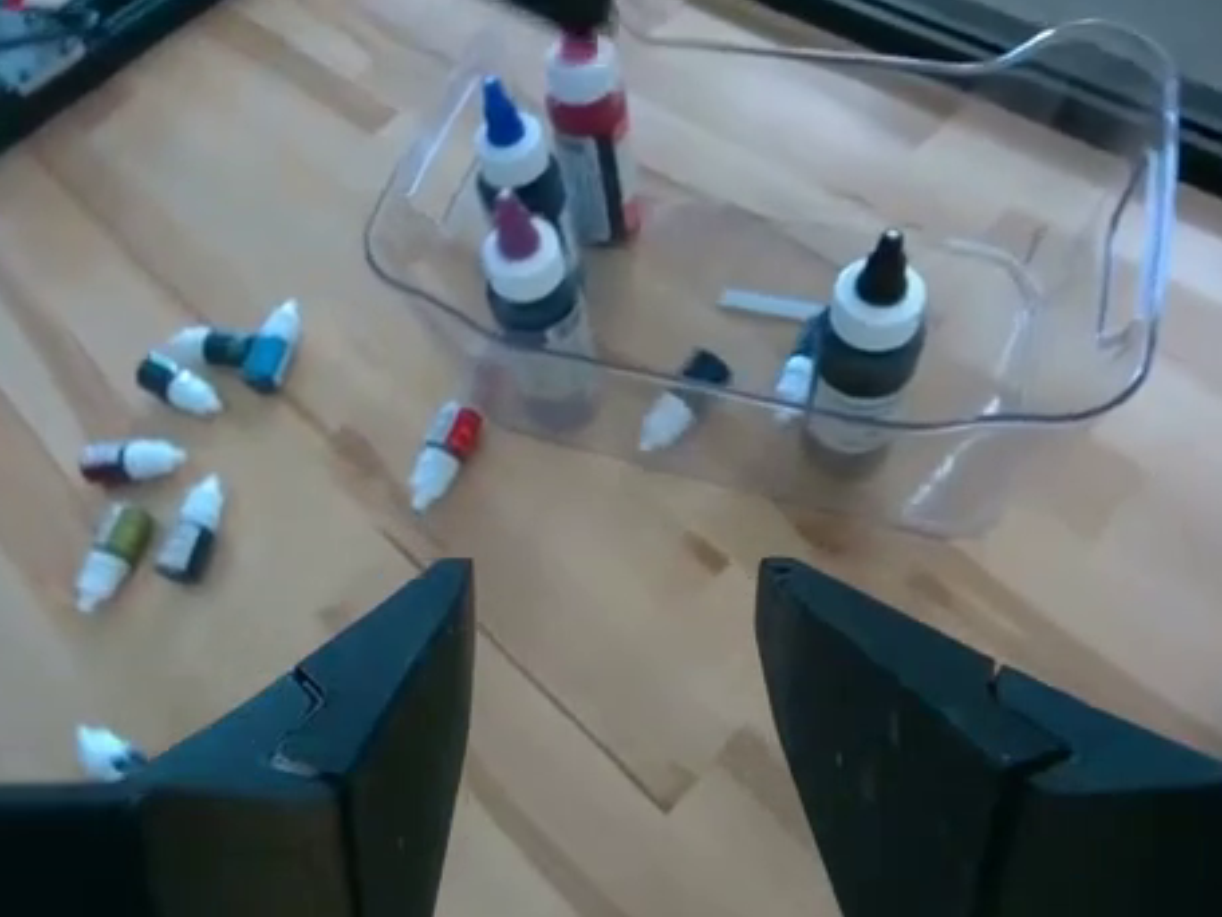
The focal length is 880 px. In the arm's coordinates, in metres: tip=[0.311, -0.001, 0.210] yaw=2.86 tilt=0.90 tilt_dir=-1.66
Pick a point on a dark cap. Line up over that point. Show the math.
Dark cap: pixel (885, 269)
Going straight down, the gripper lands at: (736, 829)
Error right in the image ≈ 0.064 m
Error up in the image ≈ 0.142 m
Image right, in the arm's axes = (cos(yaw), sin(yaw)) = (cos(2.86), sin(2.86)) = (-0.961, 0.278)
Image up, in the arm's axes = (-sin(yaw), cos(yaw)) = (-0.278, -0.961)
Move = error right × image right + error up × image up = 0.064 × (-0.961, 0.278) + 0.142 × (-0.278, -0.961) = (-0.101, -0.119) m
Goal = tip + move = (0.311, -0.001) + (-0.101, -0.119) = (0.210, -0.120) m
Distance to move = √((-0.101)² + (-0.119)²) = 0.156 m
Lined up before the move (within 0.02 m)? 0.156 ≥ 0.02, so no
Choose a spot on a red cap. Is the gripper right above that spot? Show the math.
Red cap: pixel (443, 454)
Going straight down, the gripper lands at: (736, 829)
Error right in the image ≈ -0.107 m
Error up in the image ≈ 0.148 m
Image right, in the arm's axes = (cos(yaw), sin(yaw)) = (cos(2.86), sin(2.86)) = (-0.961, 0.278)
Image up, in the arm's axes = (-sin(yaw), cos(yaw)) = (-0.278, -0.961)
Move = error right × image right + error up × image up = -0.107 × (-0.961, 0.278) + 0.148 × (-0.278, -0.961) = (0.062, -0.172) m
Goal = tip + move = (0.311, -0.001) + (0.062, -0.172) = (0.373, -0.173) m
Distance to move = √(0.062² + (-0.172)²) = 0.183 m
Lined up (within 0.02 m)? 0.183 ≥ 0.02, so no
